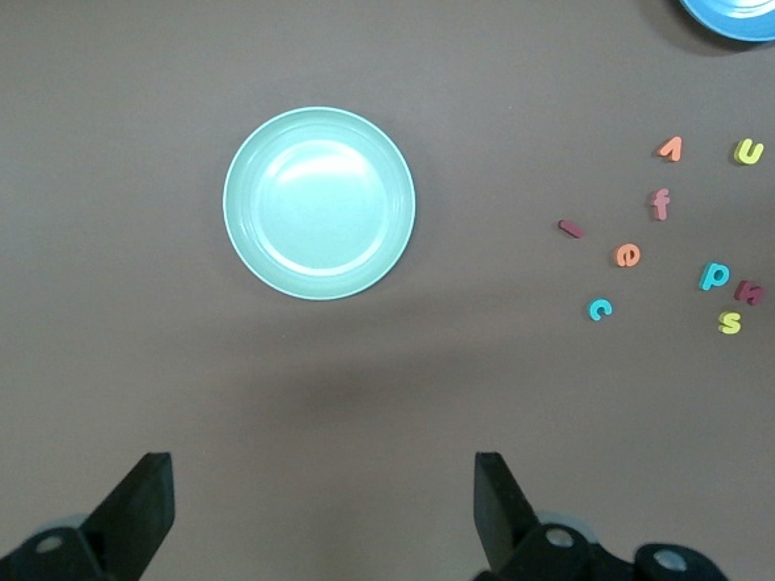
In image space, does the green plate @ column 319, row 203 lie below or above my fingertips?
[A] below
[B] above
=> B
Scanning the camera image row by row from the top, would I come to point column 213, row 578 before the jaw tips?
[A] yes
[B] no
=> B
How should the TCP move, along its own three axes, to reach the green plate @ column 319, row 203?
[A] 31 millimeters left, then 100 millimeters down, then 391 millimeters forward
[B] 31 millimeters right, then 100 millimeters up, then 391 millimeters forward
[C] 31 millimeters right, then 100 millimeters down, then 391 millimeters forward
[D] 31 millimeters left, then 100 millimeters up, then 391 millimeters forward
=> D
